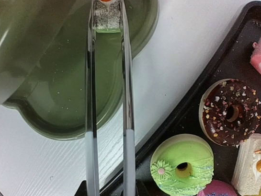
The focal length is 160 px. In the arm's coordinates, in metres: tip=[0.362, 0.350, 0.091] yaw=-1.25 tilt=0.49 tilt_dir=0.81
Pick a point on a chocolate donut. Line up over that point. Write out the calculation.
Chocolate donut: pixel (229, 112)
Going straight down, the gripper lands at: (132, 147)
Error right in the picture ≈ 0.105 m
Error up in the picture ≈ 0.040 m
Picture right, in the arm's axes = (cos(yaw), sin(yaw)) = (cos(-1.25), sin(-1.25)) = (0.315, -0.949)
Picture up, in the arm's axes = (-sin(yaw), cos(yaw)) = (0.949, 0.315)
Move = error right * picture right + error up * picture up = 0.105 * (0.315, -0.949) + 0.040 * (0.949, 0.315) = (0.071, -0.087) m
Goal = tip + move = (0.362, 0.350) + (0.071, -0.087) = (0.433, 0.263) m
Length of the move = sqrt(0.071^2 + (-0.087)^2) = 0.112 m
Lined up to begin with (within 0.02 m)? 0.112 >= 0.02, so no
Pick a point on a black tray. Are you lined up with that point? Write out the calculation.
Black tray: pixel (188, 113)
Going straight down, the gripper lands at: (132, 147)
Error right in the picture ≈ 0.062 m
Error up in the picture ≈ 0.038 m
Picture right, in the arm's axes = (cos(yaw), sin(yaw)) = (cos(-1.25), sin(-1.25)) = (0.315, -0.949)
Picture up, in the arm's axes = (-sin(yaw), cos(yaw)) = (0.949, 0.315)
Move = error right * picture right + error up * picture up = 0.062 * (0.315, -0.949) + 0.038 * (0.949, 0.315) = (0.056, -0.047) m
Goal = tip + move = (0.362, 0.350) + (0.056, -0.047) = (0.418, 0.303) m
Length of the move = sqrt(0.056^2 + (-0.047)^2) = 0.073 m
Lined up (within 0.02 m)? 0.073 >= 0.02, so no
